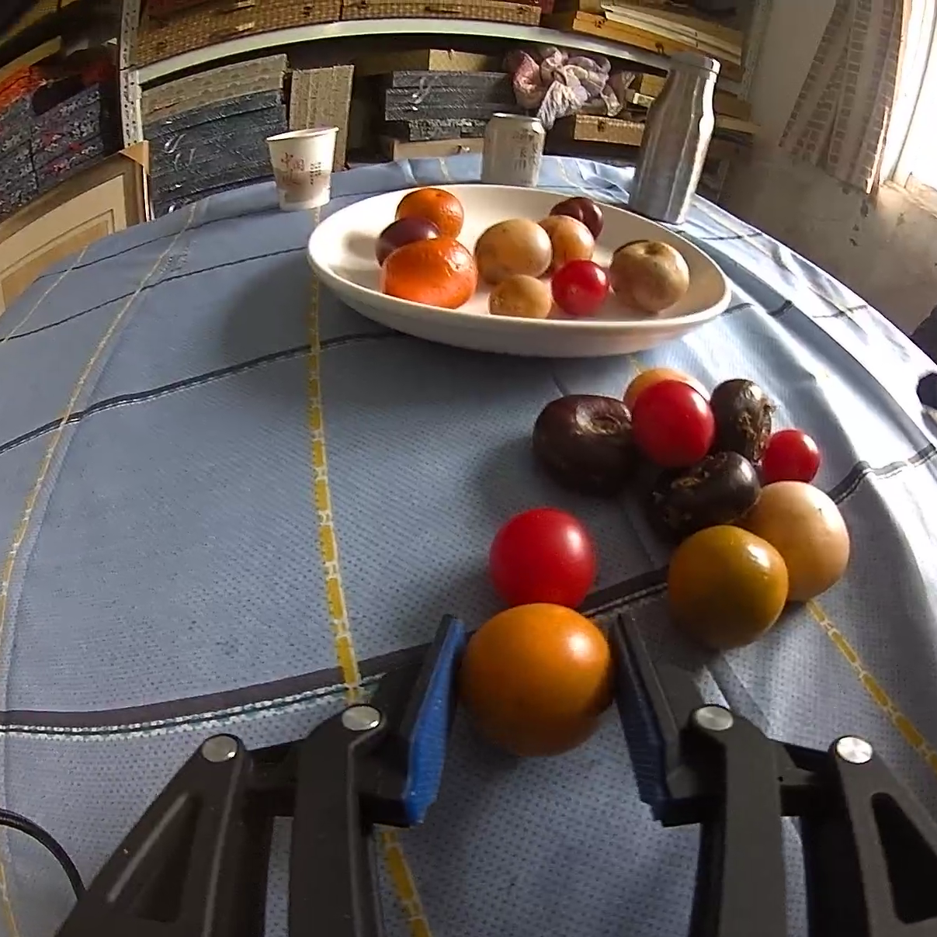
<question>Starting at the middle of the photo, does the path to the paper cup at pixel column 302, row 155 head away from or towards the left border?</question>
<answer>towards</answer>
<question>Where should a text box go to avoid covering the paper cup at pixel column 302, row 155, left or right?</question>
<answer>right</answer>
<question>From the camera's perspective, is 'to the right of the can at pixel column 513, row 141' a wrong description of where the metal bottle at pixel column 668, row 162 is?</question>
<answer>no</answer>
<question>Moving your eyes downward from the top of the picture, which do you hit first: the orange fruit at pixel column 535, row 671 or the paper cup at pixel column 302, row 155?</question>
<answer>the paper cup</answer>
<question>Would it be wrong to deny that the metal bottle at pixel column 668, row 162 is to the right of the can at pixel column 513, row 141, from the camera's perspective?</question>
<answer>yes</answer>
<question>Suppose we store range-from-camera for the orange fruit at pixel column 535, row 671 and the paper cup at pixel column 302, row 155. Which gets the minimum of the two ranges, the orange fruit at pixel column 535, row 671 or the paper cup at pixel column 302, row 155?</question>
<answer>the orange fruit</answer>
